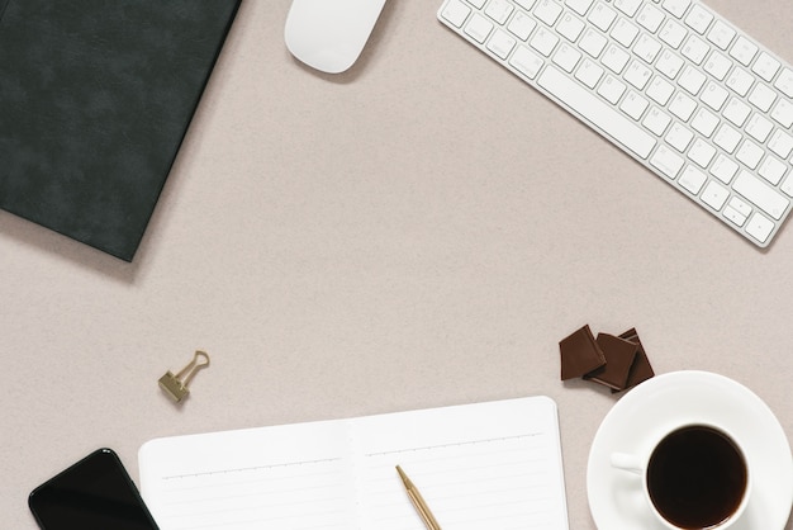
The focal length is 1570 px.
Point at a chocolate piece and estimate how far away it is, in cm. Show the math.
Pixel: (640, 360)
Edge pixels: (632, 327), (641, 382)
Span in the image = sqrt((641 - 632)^2 + (382 - 327)^2) = 56 px
Actual span: about 3.8 cm
Distance from the camera = focal length * actual span / span in the image = 1570 * 3.8 / 56 = 106.5 cm
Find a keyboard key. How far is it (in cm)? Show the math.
Pixel: (597, 112)
Edge pixels: (542, 72), (651, 150)
Span in the image = sqrt((651 - 542)^2 + (150 - 72)^2) = 134 px
Actual span: about 9.1 cm
Distance from the camera = focal length * actual span / span in the image = 1570 * 9.1 / 134 = 106.6 cm
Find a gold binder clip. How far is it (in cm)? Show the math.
Pixel: (183, 377)
Edge pixels: (166, 393), (205, 353)
Span in the image = sqrt((205 - 166)^2 + (393 - 353)^2) = 56 px
Actual span: about 3.9 cm
Distance from the camera = focal length * actual span / span in the image = 1570 * 3.9 / 56 = 109.3 cm
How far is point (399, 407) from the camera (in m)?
1.09
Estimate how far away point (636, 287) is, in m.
1.08
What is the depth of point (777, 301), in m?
1.08
